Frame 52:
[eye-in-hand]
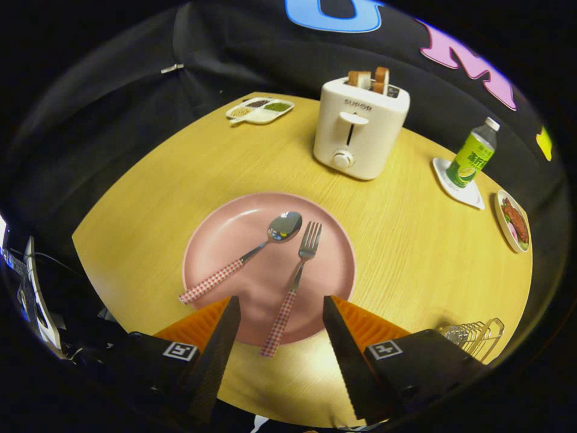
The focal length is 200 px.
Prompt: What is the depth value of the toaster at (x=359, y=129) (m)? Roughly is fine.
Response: The depth of the toaster at (x=359, y=129) is 0.24m.

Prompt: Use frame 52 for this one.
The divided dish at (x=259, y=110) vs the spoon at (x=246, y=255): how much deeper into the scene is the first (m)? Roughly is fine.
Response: The difference in camera distance, the divided dish at (x=259, y=110) minus the spoon at (x=246, y=255), is 0.25m.

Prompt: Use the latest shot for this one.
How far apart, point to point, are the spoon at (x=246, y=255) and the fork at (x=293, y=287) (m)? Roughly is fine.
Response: The spoon at (x=246, y=255) and the fork at (x=293, y=287) are 0.07m apart.

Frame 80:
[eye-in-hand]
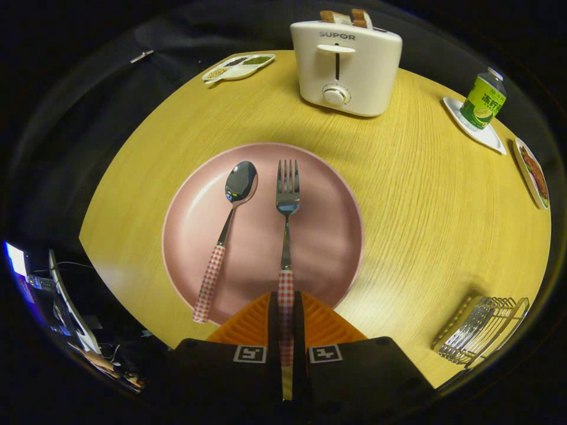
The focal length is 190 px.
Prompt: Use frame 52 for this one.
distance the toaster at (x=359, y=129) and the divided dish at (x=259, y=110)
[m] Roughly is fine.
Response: Measured point to point, the toaster at (x=359, y=129) and the divided dish at (x=259, y=110) are 0.36m apart.

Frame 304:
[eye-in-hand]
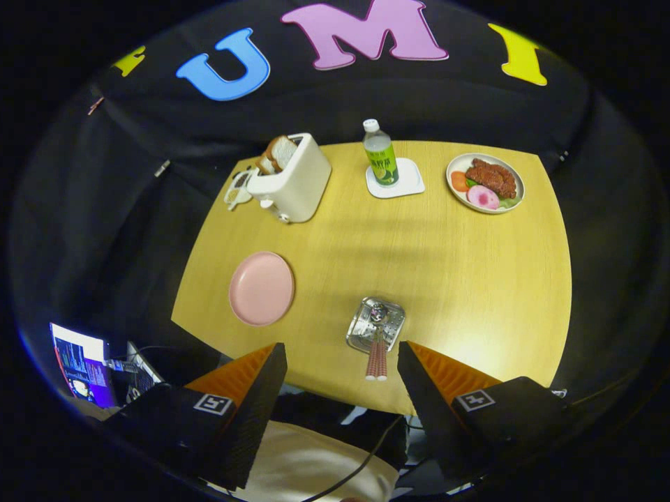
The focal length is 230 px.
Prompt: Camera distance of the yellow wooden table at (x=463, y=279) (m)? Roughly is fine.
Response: The distance from the camera to the yellow wooden table at (x=463, y=279) is 0.39m.

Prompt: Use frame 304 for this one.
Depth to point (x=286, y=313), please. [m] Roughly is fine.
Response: Measured from the camera, point (x=286, y=313) is 0.51m away.

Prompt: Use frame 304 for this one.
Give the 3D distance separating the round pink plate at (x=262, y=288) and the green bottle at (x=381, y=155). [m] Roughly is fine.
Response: The actual distance between the round pink plate at (x=262, y=288) and the green bottle at (x=381, y=155) is close to 0.46m.

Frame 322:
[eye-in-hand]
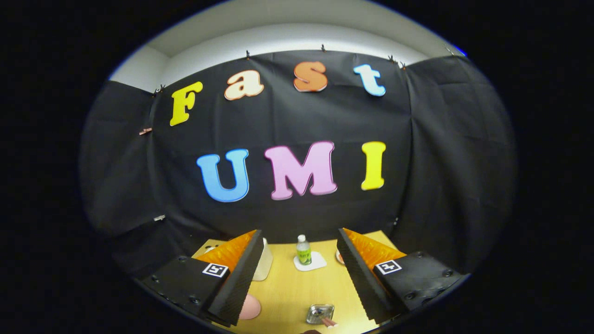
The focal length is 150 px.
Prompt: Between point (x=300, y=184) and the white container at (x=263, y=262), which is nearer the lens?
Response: Of the white container at (x=263, y=262) and point (x=300, y=184), the one in front from the camera's view is the white container at (x=263, y=262).

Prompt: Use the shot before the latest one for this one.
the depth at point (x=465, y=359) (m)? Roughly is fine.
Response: Point (x=465, y=359) has a depth from the camera of 0.32m.

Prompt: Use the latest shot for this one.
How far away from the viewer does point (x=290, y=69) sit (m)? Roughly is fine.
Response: The distance between the lens and point (x=290, y=69) is 0.66m.

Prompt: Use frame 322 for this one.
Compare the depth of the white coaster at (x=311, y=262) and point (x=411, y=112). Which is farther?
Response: As for the white coaster at (x=311, y=262) and point (x=411, y=112), the farther away is point (x=411, y=112).

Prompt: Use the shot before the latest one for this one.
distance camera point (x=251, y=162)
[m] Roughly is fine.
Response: By my estimate, point (x=251, y=162) is 0.90m from the camera.

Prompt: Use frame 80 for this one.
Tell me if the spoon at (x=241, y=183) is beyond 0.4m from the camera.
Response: No

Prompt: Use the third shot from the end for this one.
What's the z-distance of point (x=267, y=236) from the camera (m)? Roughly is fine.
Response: Point (x=267, y=236) appears at a camera distance of 0.19m.

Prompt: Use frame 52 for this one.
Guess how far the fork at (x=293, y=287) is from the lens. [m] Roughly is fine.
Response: The depth at the fork at (x=293, y=287) is 0.21m.

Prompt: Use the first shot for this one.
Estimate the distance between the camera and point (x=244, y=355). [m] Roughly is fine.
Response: Relative to the camera, point (x=244, y=355) sits at a depth of 0.17m.

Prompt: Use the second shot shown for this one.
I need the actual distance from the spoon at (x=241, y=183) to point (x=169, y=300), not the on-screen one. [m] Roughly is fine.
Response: A string stretched from the spoon at (x=241, y=183) to point (x=169, y=300) would measure 0.19m.

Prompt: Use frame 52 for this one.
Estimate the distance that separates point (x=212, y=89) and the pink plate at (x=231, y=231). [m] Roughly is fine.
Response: The distance separating point (x=212, y=89) and the pink plate at (x=231, y=231) is roughly 0.90m.

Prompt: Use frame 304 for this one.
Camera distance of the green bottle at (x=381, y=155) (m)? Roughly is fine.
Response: From the lens, the green bottle at (x=381, y=155) is about 0.43m away.

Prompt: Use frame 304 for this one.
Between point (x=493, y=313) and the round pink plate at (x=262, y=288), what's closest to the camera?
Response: For point (x=493, y=313) versus the round pink plate at (x=262, y=288), closer to the camera is point (x=493, y=313).

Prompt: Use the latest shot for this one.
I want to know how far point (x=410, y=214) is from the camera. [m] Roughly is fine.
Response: Seen from the camera, point (x=410, y=214) lies at a depth of 0.78m.

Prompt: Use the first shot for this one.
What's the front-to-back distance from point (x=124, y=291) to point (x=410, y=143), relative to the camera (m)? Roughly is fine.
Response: The range offset of point (x=410, y=143) beyond point (x=124, y=291) is 0.22m.

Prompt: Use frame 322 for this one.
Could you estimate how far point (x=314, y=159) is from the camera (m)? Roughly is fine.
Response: Point (x=314, y=159) appears at a camera distance of 0.76m.

